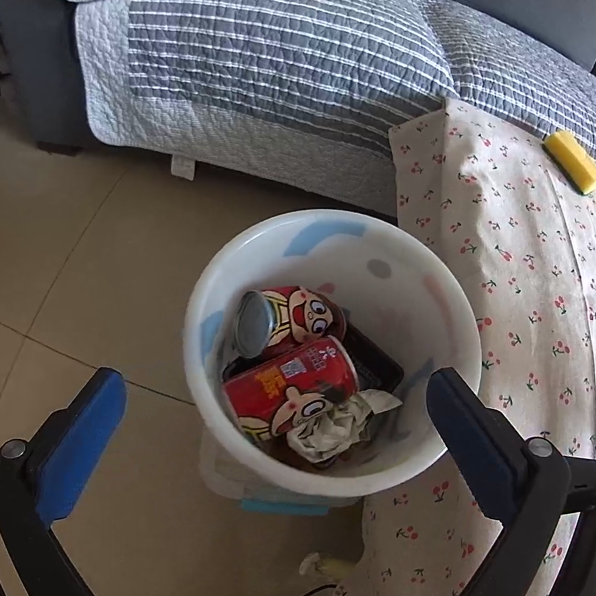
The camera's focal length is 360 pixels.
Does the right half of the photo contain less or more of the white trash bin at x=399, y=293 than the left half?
More.
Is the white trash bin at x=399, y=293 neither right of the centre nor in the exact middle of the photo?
No.
